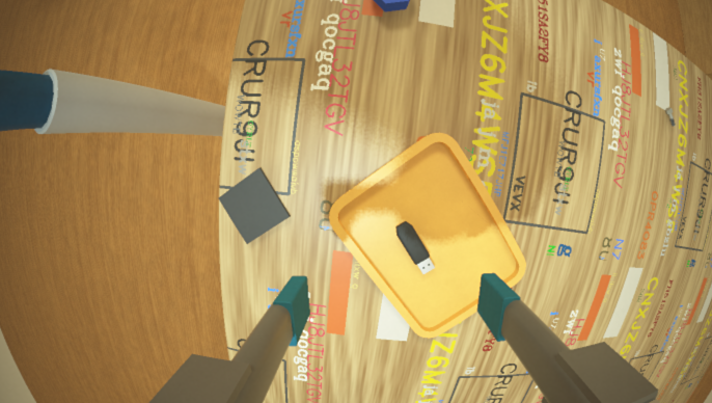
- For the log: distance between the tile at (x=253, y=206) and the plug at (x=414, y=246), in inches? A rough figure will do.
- 6 inches
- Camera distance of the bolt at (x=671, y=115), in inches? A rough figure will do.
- 8 inches
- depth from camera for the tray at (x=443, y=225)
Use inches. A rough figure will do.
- 10 inches
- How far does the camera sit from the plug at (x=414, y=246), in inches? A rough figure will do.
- 10 inches
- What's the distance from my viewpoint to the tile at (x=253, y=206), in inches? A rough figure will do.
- 10 inches
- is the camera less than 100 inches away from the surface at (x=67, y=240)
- Yes
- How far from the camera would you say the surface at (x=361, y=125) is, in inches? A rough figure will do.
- 10 inches
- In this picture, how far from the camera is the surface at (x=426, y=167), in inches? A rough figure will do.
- 10 inches
